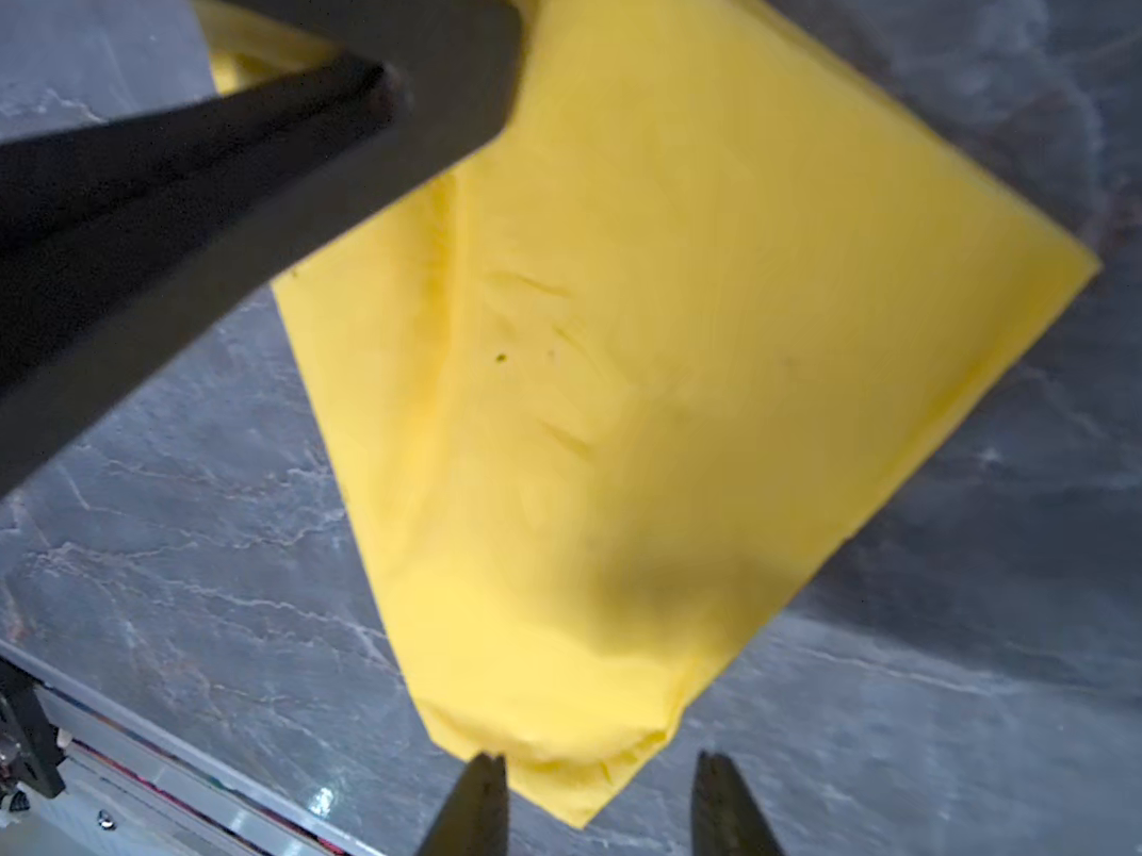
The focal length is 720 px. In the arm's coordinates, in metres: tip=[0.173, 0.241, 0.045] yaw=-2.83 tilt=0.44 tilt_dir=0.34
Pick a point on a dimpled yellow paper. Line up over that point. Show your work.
Dimpled yellow paper: at (646, 348)
Where the gripper would land: (639, 682)
Gap right in the picture ~ -0.003 m
Gap up in the picture ~ 0.048 m
Picture right, in the arm's axes = (cos(yaw), sin(yaw)) = (cos(-2.83), sin(-2.83)) = (-0.952, -0.307)
Picture up, in the arm's axes = (-sin(yaw), cos(yaw)) = (0.307, -0.952)
Move = gap right * picture right + gap up * picture up = -0.003 * (-0.952, -0.307) + 0.048 * (0.307, -0.952) = (0.018, -0.045) m
Goal = tip + move = (0.173, 0.241) + (0.018, -0.045) = (0.191, 0.196) m
Length of the move = sqrt(0.018**2 + (-0.045)**2) = 0.048 m
Already lined up (within 0.02 m)? 0.048 >= 0.02, so no
